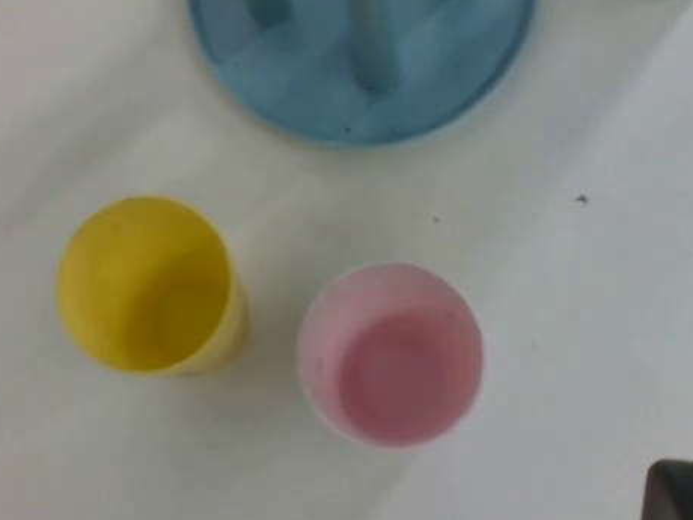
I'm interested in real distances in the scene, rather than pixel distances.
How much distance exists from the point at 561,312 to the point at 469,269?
5.2cm

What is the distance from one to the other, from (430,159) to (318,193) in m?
0.06

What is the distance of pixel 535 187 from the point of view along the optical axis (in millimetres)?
480

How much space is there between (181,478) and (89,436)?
0.05 meters

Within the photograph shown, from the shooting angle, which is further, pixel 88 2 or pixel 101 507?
pixel 88 2

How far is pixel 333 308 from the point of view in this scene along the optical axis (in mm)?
399

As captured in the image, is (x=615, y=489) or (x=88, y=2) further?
(x=88, y=2)

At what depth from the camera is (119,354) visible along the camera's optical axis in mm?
421

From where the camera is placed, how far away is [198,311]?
470 mm

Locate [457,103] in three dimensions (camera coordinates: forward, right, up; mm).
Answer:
(495, 60, 85)

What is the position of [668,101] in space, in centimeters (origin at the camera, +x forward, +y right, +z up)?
(48.6, 17.0, 8.4)

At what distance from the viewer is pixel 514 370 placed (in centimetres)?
45.5

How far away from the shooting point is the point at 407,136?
491 millimetres

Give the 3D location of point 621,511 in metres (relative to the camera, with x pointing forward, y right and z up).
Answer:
(0.433, 0.132, -0.121)

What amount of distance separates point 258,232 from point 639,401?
0.21 meters

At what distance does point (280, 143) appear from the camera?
50.1 cm

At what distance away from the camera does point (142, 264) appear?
447mm

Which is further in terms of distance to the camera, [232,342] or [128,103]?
[128,103]

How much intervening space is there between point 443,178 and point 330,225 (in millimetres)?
65

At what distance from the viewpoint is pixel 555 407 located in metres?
0.45

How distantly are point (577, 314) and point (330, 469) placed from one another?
0.15 m
